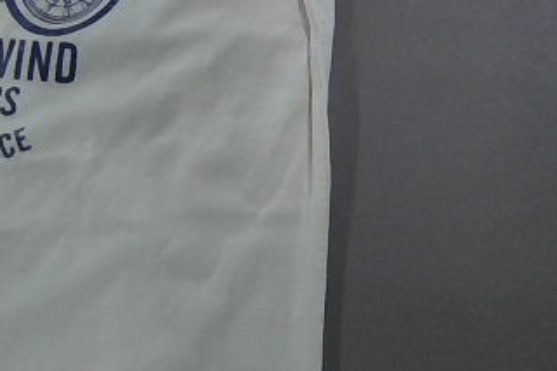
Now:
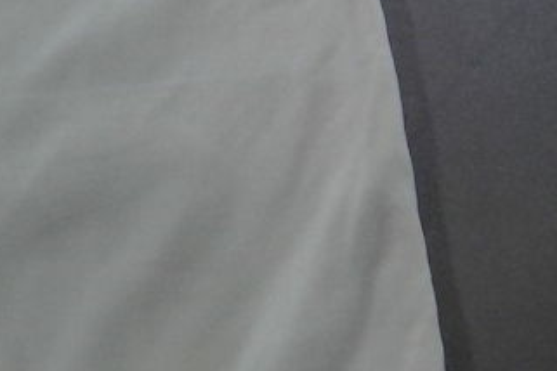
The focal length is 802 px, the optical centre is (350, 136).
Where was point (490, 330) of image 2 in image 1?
out of view
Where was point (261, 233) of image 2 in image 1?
out of view
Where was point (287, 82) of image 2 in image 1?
out of view
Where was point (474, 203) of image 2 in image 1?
out of view
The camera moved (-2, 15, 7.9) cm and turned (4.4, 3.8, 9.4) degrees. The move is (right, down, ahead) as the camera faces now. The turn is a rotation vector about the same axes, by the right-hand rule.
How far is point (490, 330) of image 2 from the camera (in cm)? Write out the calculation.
Same point in image 1: out of view, so can't triangulate
Estimated depth ≈ 17.3 cm
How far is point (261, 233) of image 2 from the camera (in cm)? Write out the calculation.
Same point in image 1: out of view, so can't triangulate
Estimated depth ≈ 18.0 cm
